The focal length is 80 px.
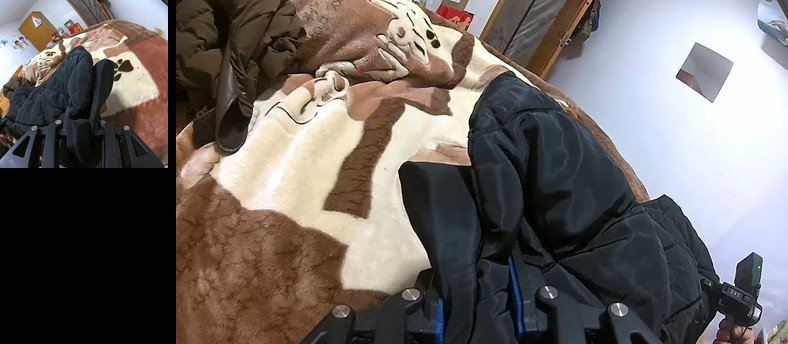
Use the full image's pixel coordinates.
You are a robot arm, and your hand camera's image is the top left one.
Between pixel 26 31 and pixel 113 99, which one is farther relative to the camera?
pixel 26 31

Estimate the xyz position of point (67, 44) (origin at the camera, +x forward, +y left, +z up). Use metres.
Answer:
(0.861, 0.191, 0.482)

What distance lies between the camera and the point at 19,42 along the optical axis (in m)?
1.537

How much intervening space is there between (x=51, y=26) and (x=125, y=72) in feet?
9.066

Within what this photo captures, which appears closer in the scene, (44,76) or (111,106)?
(111,106)

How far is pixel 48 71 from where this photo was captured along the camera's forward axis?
0.784 meters

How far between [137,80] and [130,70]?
0.055m

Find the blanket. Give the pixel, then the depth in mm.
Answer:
(138, 84), 226 mm

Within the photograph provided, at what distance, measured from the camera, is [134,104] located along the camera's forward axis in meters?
0.210

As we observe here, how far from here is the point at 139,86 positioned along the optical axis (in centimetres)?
22.0

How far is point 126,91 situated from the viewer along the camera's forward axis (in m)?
0.247

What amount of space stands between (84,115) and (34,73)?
86.9 centimetres

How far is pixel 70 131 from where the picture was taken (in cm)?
6.8

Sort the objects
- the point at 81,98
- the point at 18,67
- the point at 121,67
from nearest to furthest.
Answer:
1. the point at 81,98
2. the point at 121,67
3. the point at 18,67

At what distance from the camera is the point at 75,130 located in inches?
2.67

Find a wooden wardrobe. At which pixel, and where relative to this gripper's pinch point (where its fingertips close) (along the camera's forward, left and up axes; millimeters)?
(37,30), offset (1581, 1368, 1679)

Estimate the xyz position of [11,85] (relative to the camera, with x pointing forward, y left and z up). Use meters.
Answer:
(0.646, 0.841, -0.009)

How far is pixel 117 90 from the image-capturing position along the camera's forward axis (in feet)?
0.901

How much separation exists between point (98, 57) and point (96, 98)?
0.417 meters
